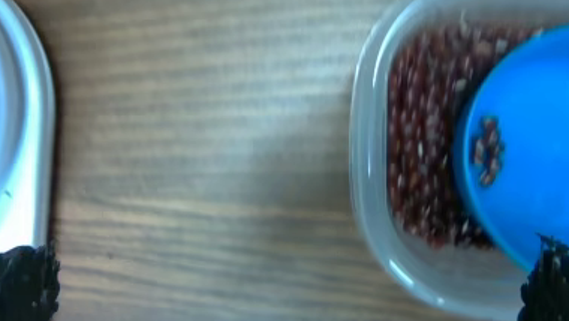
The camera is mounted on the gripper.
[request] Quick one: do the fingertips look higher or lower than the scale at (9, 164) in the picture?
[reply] lower
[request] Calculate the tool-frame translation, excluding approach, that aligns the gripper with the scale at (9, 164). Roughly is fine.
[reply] left by 13 cm; down by 5 cm
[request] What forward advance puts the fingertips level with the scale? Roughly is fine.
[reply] 11 cm
